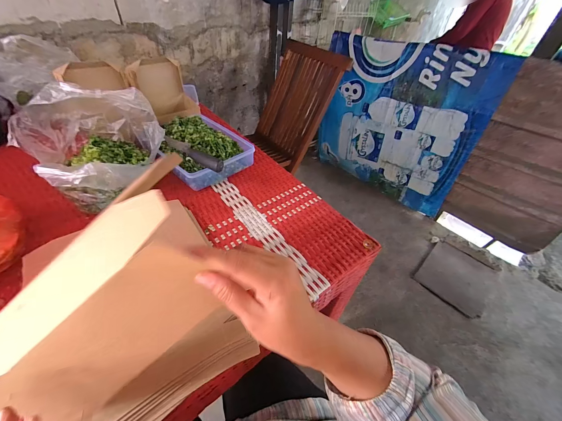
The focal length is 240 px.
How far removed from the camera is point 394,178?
1578 millimetres

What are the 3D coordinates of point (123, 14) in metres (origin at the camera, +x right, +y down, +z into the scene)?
(-0.646, -0.803, 0.972)

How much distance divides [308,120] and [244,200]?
80.1 centimetres

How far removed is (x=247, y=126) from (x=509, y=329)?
1849mm

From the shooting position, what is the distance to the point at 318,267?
42.3 centimetres

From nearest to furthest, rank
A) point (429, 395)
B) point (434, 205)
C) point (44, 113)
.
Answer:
point (429, 395)
point (44, 113)
point (434, 205)

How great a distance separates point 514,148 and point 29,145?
1607 mm

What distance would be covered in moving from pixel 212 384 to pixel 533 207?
5.408 ft

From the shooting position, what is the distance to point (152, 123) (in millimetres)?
520

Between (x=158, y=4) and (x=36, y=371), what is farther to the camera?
(x=158, y=4)

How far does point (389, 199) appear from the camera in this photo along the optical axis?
5.475 feet

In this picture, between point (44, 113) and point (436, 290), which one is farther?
point (436, 290)

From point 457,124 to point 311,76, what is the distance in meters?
0.760

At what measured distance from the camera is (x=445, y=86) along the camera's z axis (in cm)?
114.3

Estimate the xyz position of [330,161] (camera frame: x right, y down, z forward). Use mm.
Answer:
(385, -379, 1846)

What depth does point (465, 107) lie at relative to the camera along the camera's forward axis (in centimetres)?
111.7

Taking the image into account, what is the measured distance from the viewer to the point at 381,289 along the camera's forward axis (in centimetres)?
126.5

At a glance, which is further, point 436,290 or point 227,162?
point 436,290

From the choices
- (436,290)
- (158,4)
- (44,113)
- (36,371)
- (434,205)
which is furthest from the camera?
(434,205)

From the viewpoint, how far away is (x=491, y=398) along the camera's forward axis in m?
0.939

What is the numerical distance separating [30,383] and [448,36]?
2.153 meters

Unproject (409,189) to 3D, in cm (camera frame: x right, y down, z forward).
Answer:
(84.6, -13.8, 155.6)

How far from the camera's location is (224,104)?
4.661 feet
